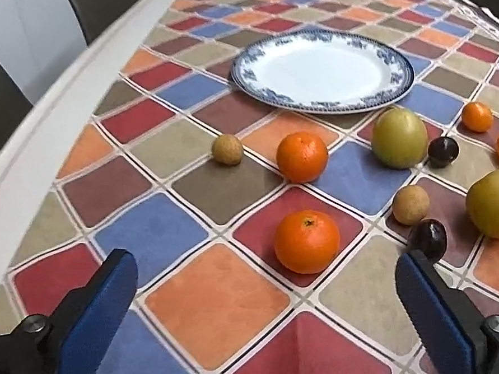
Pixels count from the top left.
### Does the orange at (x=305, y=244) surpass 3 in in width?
No.

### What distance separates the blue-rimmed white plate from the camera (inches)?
16.1 in.

